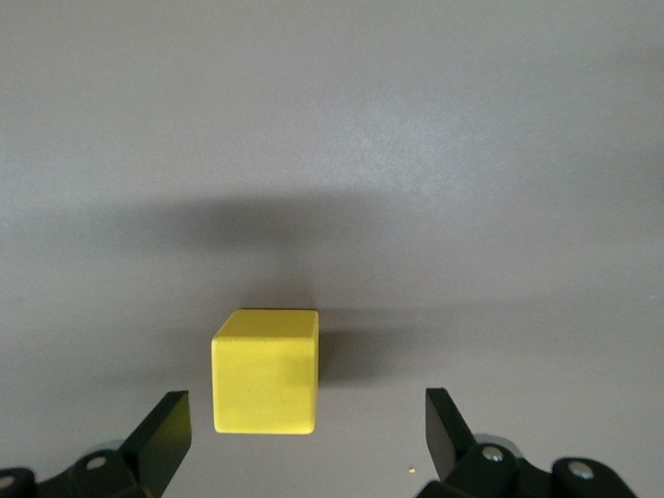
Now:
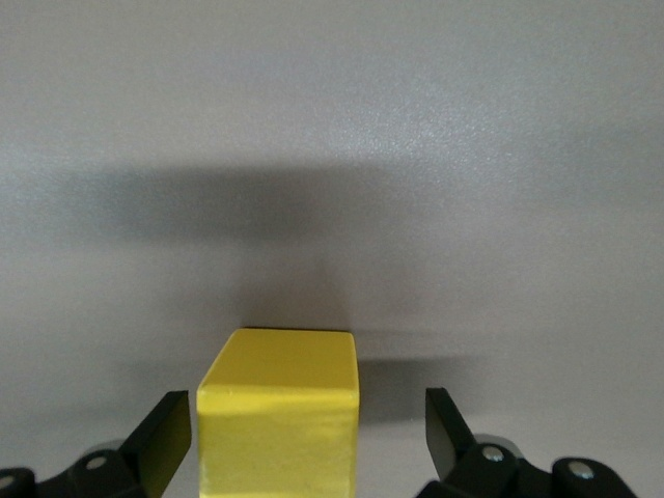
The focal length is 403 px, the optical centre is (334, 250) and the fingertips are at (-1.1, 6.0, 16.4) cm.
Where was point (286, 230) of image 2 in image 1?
[270, 241]
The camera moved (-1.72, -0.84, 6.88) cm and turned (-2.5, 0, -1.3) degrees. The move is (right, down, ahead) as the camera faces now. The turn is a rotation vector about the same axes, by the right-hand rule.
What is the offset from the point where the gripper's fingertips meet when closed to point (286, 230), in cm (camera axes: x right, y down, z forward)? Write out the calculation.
Same point in image 1: (270, 241)
Lens distortion: small
Corrected for the turn = (270, 241) rotated by (2.5, 0, 1.3) degrees = (270, 222)
Shift in x = 270 − 286 = -16 px
Pixels from centre = 270 − 334 = -64 px
Depth = (focal length × move right − pixels from centre × move ahead) ÷ shift = (403 × (-1.72) − (-64) × 6.88) ÷ (-16) = (-693.16 − (-440.32)) ÷ (-16) = -252.84 ÷ (-16) = 15.8 cm
Right of the camera = (x − centre x) × depth ÷ focal length = (286 − 334) × 15.8 ÷ 403 = -1.9 cm
Down from the camera = (y − centre y) × depth ÷ focal length = (230 − 250) × 15.8 ÷ 403 = -0.8 cm
Offset = (right, down, depth) − fingertips = (-1.9, -0.8, 15.8) − (-1.1, 6.0, 16.4) = (-0.8, -6.8, -0.6) cm
Between the fingers? no
